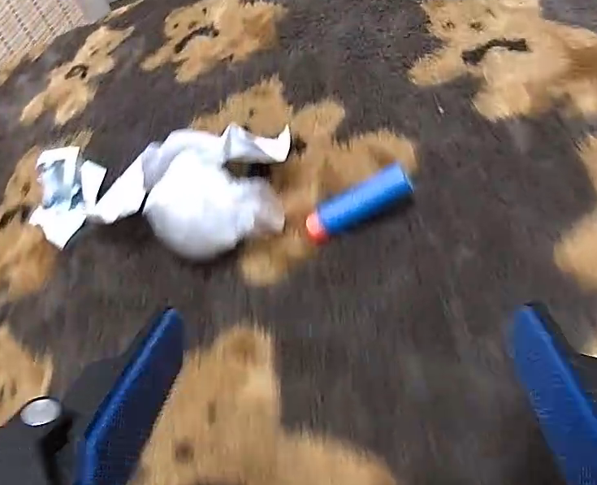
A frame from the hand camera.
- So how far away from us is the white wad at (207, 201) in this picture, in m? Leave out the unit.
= 0.198
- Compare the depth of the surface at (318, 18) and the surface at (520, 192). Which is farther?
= surface at (318, 18)
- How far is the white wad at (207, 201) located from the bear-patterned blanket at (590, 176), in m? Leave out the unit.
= 0.155
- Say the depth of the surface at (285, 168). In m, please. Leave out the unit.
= 0.233
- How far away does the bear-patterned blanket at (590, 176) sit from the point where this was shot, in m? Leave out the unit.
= 0.175
